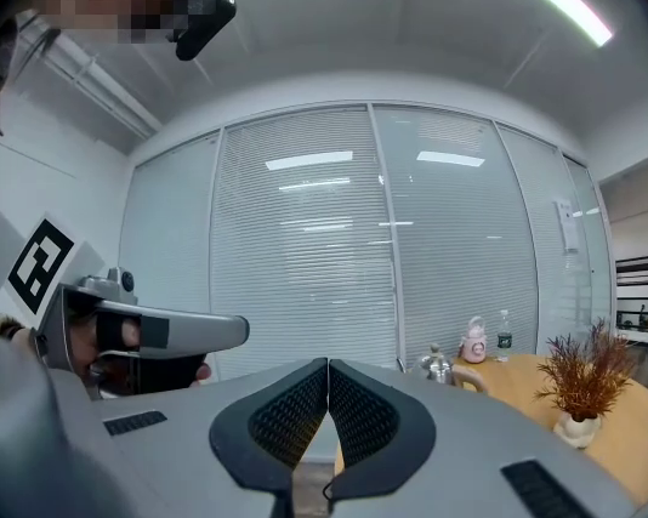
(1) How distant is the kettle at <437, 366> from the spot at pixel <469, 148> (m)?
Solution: 1.430 m
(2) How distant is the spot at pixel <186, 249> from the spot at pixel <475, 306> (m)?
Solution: 1.803 m
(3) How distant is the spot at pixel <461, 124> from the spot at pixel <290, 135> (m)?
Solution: 1.276 m
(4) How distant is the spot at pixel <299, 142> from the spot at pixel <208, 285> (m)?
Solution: 1.054 m
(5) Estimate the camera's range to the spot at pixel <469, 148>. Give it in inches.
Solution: 38.8 in
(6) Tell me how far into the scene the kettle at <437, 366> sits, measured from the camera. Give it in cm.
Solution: 36.3 cm
